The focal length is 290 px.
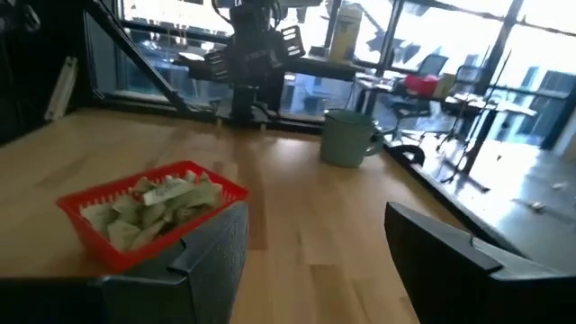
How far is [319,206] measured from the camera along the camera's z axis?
1.477 feet

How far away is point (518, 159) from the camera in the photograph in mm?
3798

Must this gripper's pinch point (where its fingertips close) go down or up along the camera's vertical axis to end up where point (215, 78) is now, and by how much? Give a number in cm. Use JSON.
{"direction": "up", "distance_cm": 17.8}

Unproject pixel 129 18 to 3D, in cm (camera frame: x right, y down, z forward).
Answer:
(-163.1, -145.2, 290.5)

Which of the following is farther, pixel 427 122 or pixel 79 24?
pixel 427 122

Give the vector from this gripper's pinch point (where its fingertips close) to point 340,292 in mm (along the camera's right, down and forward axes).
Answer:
(40, 116, 195)

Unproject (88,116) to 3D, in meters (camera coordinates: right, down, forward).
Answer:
(-0.428, -0.099, 0.611)

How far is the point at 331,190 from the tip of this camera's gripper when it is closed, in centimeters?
40.1

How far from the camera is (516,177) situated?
3.25 m

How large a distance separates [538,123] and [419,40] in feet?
6.05

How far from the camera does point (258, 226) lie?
0.38m

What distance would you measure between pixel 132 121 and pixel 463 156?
349.6 centimetres

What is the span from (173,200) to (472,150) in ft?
11.75

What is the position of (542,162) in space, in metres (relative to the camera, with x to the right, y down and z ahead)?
(3.332, -0.015, 3.864)

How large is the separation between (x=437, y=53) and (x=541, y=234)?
2137 mm

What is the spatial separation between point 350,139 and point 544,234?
2.51 m

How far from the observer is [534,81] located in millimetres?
3408

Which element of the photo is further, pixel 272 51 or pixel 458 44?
pixel 458 44

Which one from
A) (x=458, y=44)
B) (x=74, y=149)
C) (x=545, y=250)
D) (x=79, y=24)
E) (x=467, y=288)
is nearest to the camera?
(x=467, y=288)

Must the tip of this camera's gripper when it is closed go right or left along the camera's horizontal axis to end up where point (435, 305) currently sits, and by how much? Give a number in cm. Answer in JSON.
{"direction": "right", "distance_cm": 2.7}

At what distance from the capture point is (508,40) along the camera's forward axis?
3255mm

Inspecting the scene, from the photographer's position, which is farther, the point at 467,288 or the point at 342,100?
the point at 342,100

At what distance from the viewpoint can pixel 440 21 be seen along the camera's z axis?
3211mm

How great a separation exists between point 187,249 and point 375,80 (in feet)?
9.72

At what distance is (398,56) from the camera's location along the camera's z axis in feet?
11.11

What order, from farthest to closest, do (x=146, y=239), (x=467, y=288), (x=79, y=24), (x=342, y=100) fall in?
(x=342, y=100)
(x=79, y=24)
(x=146, y=239)
(x=467, y=288)

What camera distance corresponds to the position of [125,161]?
1.540ft
